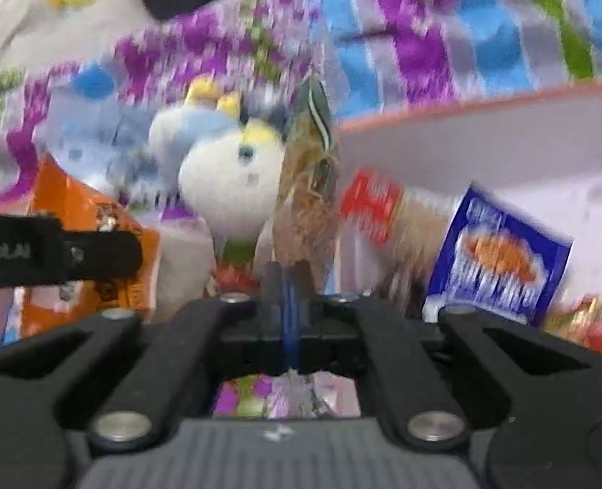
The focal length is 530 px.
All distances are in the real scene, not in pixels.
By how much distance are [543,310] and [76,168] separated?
1.867ft

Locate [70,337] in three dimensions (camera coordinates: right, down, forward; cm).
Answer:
(-3.8, 1.7, 8.3)

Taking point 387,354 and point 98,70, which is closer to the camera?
point 387,354

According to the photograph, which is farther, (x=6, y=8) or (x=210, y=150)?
(x=6, y=8)

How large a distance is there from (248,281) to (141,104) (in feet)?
1.200

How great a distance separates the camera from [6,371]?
7.0cm

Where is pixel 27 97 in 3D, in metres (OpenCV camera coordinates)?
(-0.476, -0.240, 0.814)

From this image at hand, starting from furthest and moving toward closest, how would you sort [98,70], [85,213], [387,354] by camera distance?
[98,70], [85,213], [387,354]

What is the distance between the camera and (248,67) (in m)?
0.730

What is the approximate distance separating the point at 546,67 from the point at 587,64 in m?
0.069

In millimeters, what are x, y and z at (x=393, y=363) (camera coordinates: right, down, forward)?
(14, 18, 77)

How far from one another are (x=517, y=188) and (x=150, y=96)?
1.687ft

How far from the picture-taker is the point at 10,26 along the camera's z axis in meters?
1.144

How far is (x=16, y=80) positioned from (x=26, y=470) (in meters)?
0.983

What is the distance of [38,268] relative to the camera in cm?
12.6

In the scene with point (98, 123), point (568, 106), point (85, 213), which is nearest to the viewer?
point (85, 213)

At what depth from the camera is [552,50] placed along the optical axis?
696 mm

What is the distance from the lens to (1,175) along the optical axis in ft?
2.634

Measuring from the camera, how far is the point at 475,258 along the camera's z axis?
0.437m

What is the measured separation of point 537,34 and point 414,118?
346 millimetres

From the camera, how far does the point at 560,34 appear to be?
685mm

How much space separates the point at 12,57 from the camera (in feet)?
3.350

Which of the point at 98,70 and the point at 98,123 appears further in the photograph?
the point at 98,70
